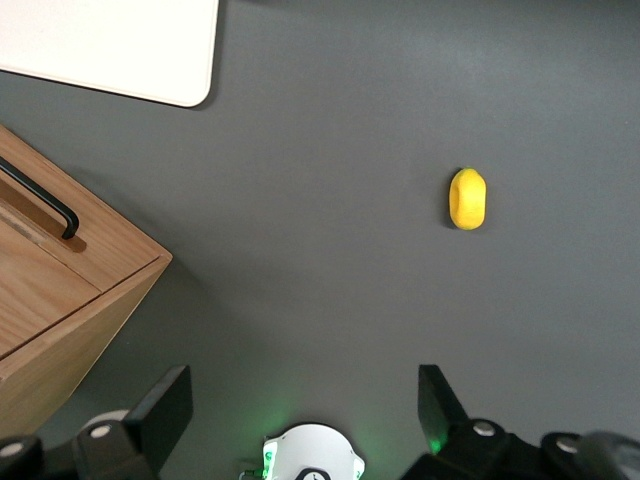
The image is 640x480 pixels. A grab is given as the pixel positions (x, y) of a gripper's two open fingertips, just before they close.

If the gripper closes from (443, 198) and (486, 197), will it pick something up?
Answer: Yes

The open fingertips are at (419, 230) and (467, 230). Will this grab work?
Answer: No

